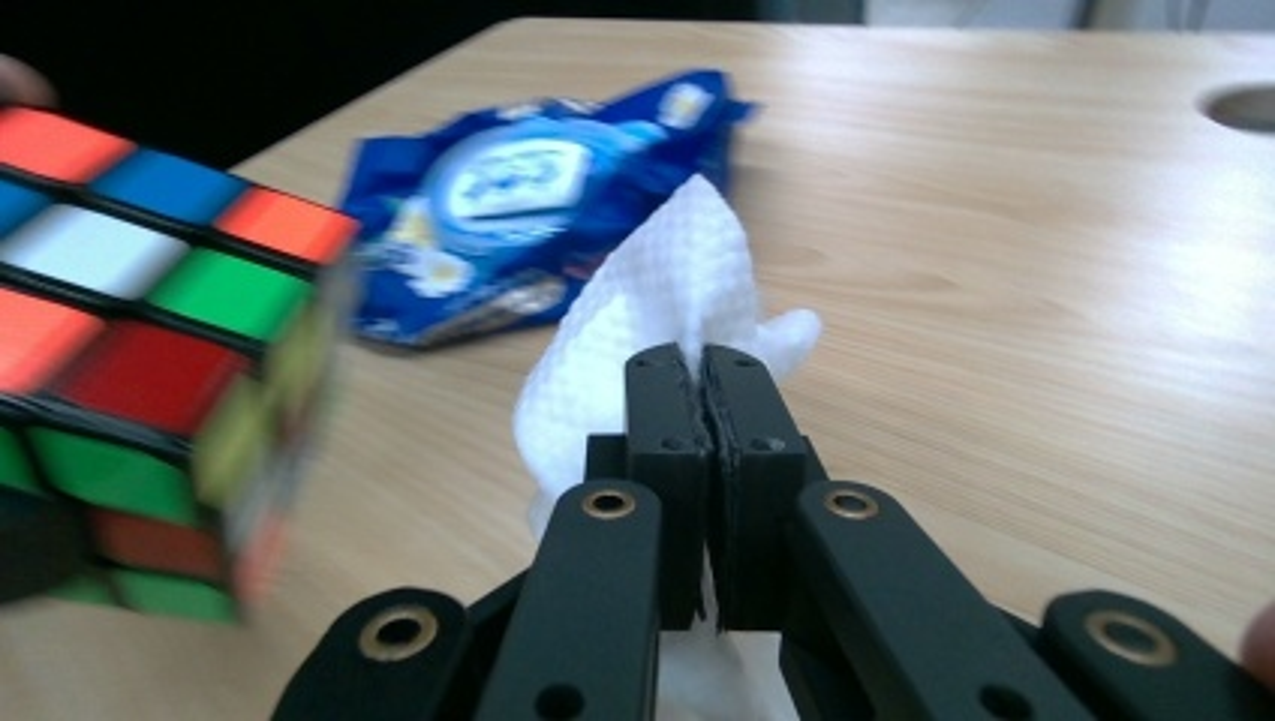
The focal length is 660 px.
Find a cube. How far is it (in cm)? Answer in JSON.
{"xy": [175, 271], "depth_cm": 9.4}
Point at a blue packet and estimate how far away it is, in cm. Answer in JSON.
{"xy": [497, 202], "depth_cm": 28.5}
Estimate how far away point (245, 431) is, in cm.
9.1
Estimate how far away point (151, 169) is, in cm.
10.6
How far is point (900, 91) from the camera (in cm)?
35.4
